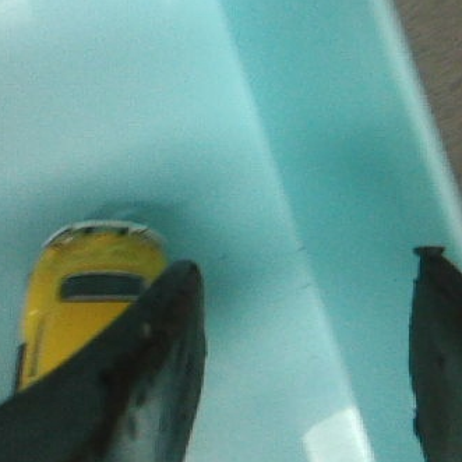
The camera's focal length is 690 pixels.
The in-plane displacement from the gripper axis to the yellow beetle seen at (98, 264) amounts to 6.3 cm left and 3.7 cm down.
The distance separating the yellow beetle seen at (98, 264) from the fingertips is 11.5 cm.
